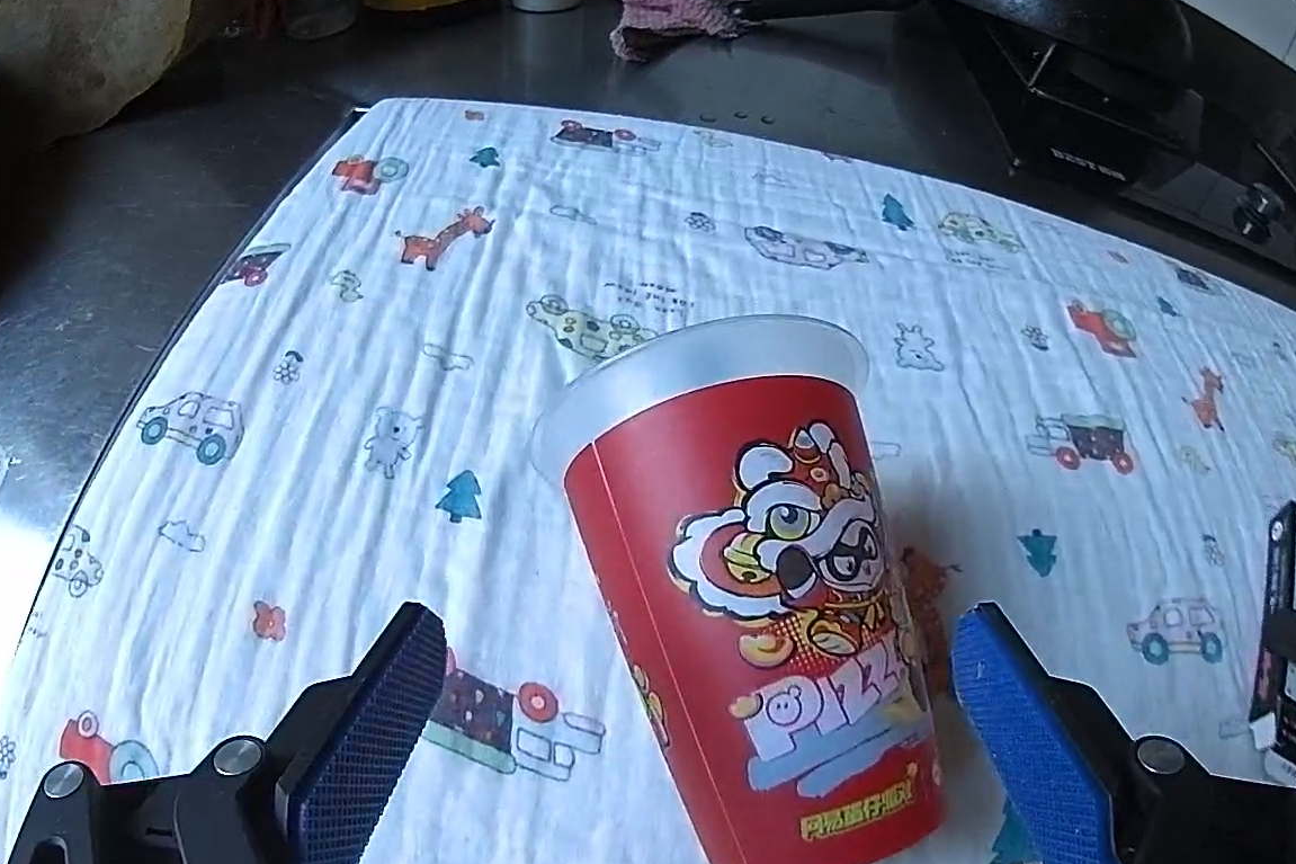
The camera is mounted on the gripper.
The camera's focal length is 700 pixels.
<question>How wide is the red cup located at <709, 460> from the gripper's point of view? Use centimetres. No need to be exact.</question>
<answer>6</answer>
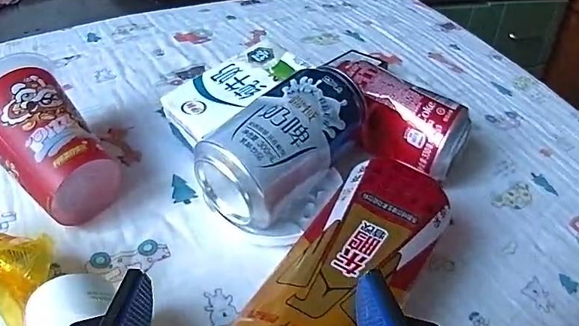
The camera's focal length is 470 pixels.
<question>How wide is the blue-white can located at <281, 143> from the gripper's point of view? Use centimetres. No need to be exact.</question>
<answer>6</answer>
